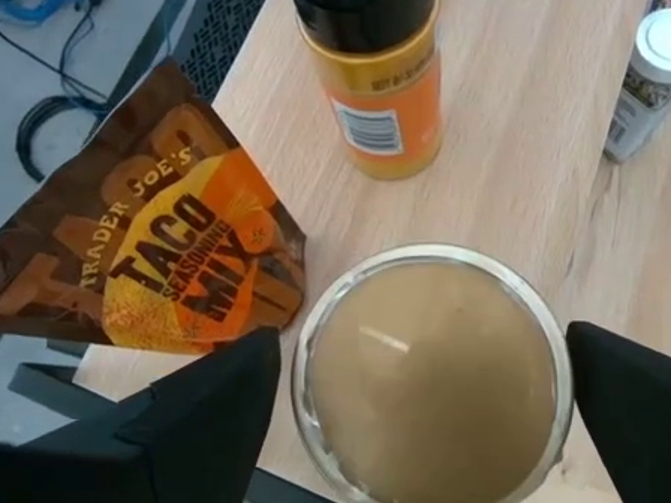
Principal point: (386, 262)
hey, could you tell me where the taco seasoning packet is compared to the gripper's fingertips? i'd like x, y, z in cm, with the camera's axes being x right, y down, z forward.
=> [-8.5, -2.4, 3.1]
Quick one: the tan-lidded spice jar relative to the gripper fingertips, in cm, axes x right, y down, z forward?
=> [-0.1, 0.4, -1.5]
